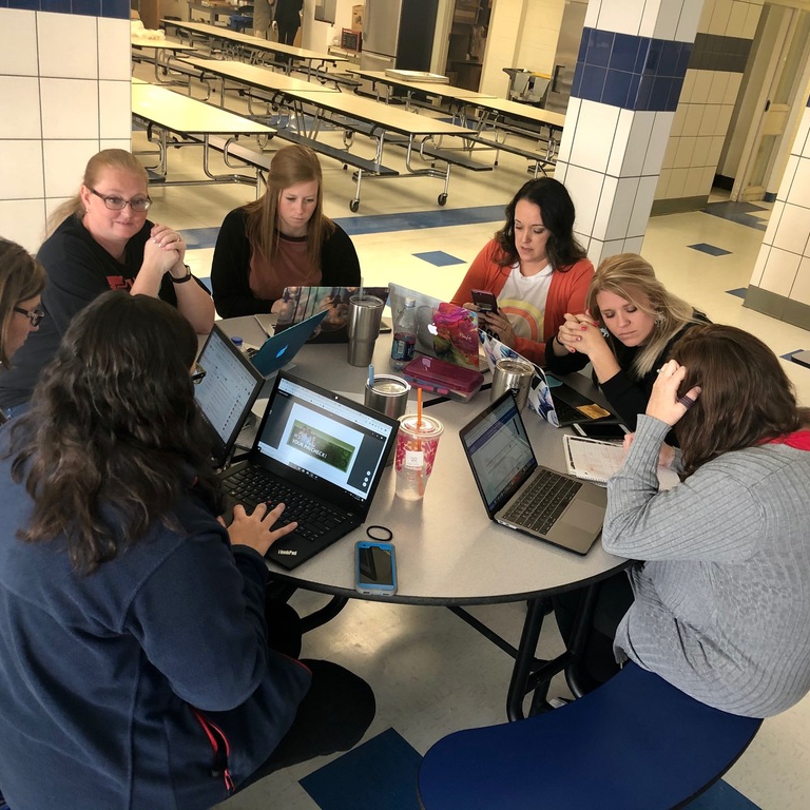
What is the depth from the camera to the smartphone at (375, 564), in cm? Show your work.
Edge pixels: (375, 541), (376, 594)
Physical span across the view ≈ 10.3 cm
Span in the image = √((376 − 375)² + (594 − 541)²) = 53 px
Focal length ≈ 870 px
Distance = focal length × physical span ÷ span in the image = 870 × 10.3 ÷ 53 = 169.1 cm
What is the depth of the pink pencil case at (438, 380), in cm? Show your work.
Edge pixels: (404, 366), (479, 389)
Physical span across the view ≈ 22.2 cm
Span in the image = √((479 − 404)² + (389 − 366)²) = 78 px
Distance = focal length × physical span ÷ span in the image = 870 × 22.2 ÷ 78 = 247.6 cm
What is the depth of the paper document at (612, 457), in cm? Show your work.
Edge pixels: (565, 456), (676, 473)
Physical span across the view ≈ 29.1 cm
Span in the image = √((676 − 565)² + (473 − 456)²) = 112 px
Distance = focal length × physical span ÷ span in the image = 870 × 29.1 ÷ 112 = 226.0 cm
